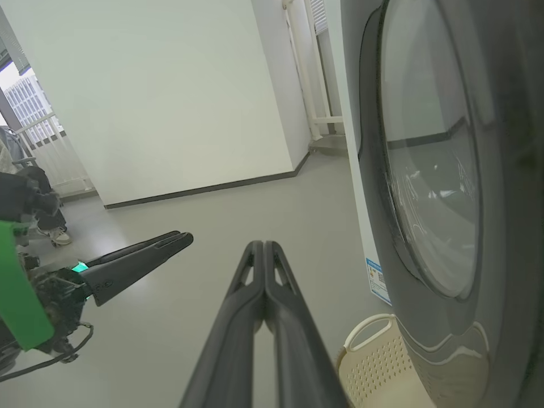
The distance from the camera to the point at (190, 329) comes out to 760 millimetres.
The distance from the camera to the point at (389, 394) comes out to 492 millimetres.
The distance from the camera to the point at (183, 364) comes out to 660 millimetres.
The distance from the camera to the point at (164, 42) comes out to 1645 millimetres.
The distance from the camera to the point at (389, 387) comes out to 500 millimetres.
